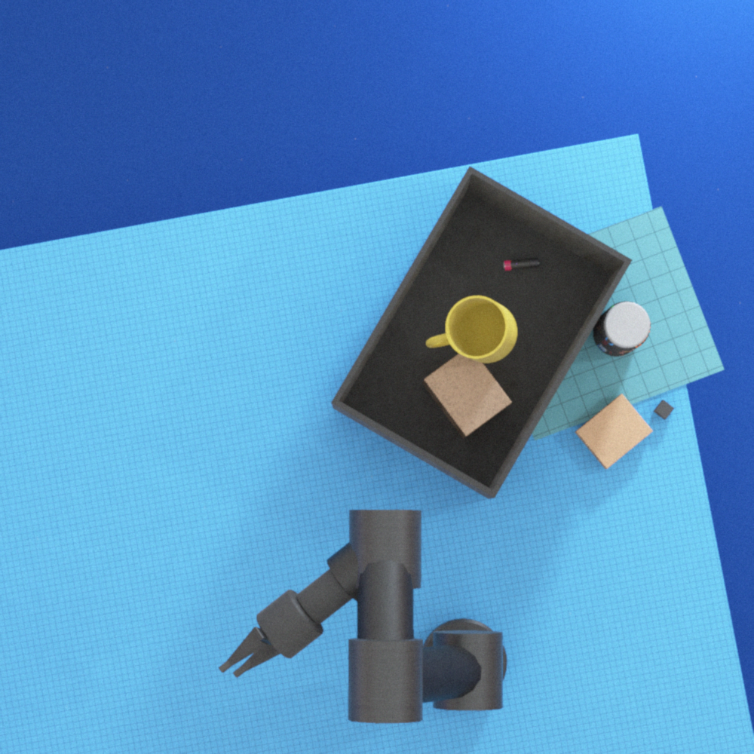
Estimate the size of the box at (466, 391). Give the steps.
Physical size ≈ 10.0 cm
Endpoints: (445, 363), (487, 420)
Apparent size = √((487 − 445)² + (420 − 363)²) = 71 px
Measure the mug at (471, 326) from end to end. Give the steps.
Physical size ≈ 9.9 cm
Endpoints: (447, 319), (515, 339)
Apparent size = √((515 − 447)² + (339 − 319)²) = 71 px
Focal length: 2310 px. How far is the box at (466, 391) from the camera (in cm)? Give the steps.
Distance = focal length × physical size ÷ apparent size = 2310 × 10.0 ÷ 71 = 325.4 cm
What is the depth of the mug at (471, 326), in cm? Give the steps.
Distance = focal length × physical size ÷ apparent size = 2310 × 9.9 ÷ 71 = 322.1 cm
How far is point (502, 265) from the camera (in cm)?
335.1
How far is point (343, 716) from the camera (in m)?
3.317
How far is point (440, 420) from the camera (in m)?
3.337
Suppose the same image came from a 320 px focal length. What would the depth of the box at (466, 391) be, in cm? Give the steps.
Distance = focal length × physical size ÷ apparent size = 320 × 10.0 ÷ 71 = 45.1 cm
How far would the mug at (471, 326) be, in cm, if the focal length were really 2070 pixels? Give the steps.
Distance = focal length × physical size ÷ apparent size = 2070 × 9.9 ÷ 71 = 288.6 cm
